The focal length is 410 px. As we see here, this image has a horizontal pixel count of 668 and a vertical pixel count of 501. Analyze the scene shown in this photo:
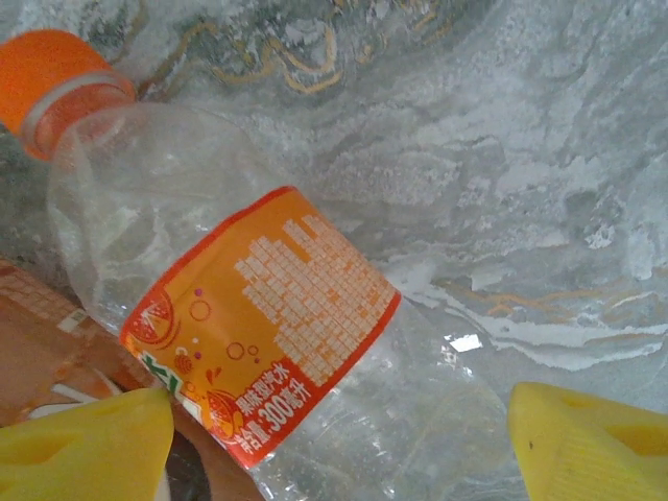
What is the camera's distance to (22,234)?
137 millimetres

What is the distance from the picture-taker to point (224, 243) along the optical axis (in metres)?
0.085

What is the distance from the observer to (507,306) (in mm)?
137

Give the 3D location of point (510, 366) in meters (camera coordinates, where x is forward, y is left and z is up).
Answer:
(0.143, -0.062, -0.041)

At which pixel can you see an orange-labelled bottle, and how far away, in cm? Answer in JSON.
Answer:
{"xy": [262, 325], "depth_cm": 8.4}

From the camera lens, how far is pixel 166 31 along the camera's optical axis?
0.394 feet

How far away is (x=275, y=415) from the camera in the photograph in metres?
0.085

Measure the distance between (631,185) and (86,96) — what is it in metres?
0.159

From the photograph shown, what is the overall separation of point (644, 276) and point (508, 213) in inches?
2.01

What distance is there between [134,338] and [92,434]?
0.021m

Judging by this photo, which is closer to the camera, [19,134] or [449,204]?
[19,134]

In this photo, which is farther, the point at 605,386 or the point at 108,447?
the point at 605,386

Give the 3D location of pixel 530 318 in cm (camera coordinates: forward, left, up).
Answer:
(13.8, -6.7, -2.3)

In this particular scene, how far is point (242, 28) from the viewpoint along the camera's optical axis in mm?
119

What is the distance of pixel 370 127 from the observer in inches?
4.92

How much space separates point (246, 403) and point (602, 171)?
123mm

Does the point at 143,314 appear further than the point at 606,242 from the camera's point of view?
No

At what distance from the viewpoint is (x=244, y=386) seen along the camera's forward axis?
8.4 cm
